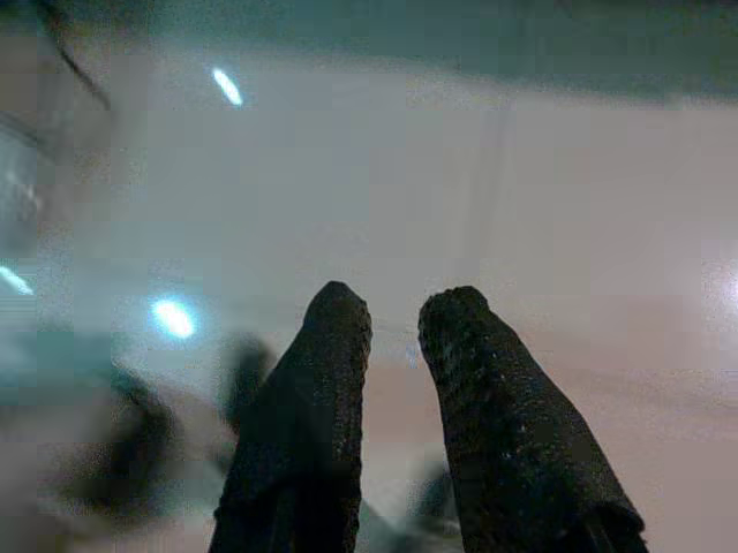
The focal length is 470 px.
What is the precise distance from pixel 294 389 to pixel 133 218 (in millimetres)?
874

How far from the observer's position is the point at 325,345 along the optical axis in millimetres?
73

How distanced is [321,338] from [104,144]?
37.56 inches

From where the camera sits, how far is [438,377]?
0.09m

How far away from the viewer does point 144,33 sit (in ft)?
2.87

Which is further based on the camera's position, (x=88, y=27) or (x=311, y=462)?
(x=88, y=27)

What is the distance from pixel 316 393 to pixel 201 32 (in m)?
0.97

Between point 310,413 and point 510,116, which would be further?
point 510,116

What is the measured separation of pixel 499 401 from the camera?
0.215 ft

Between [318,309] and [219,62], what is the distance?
90.6 cm

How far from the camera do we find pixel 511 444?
6.2cm

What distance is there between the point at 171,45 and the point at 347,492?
997mm

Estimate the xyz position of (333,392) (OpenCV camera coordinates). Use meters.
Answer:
(-0.005, 0.017, 0.065)

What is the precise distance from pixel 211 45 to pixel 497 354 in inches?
37.53

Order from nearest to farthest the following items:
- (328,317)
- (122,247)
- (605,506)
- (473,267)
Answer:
(605,506) → (328,317) → (473,267) → (122,247)

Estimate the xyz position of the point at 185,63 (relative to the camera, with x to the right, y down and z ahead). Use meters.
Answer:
(-0.346, -0.389, 0.861)

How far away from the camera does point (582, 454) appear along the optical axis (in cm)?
6.1

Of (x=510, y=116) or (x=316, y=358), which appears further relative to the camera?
(x=510, y=116)

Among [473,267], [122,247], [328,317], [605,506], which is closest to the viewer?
[605,506]

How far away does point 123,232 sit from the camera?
2.695 feet

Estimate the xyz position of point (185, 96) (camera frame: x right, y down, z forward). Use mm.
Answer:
(-342, -326, 854)

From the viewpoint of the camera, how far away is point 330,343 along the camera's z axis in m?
0.07

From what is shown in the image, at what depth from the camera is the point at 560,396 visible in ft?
0.23
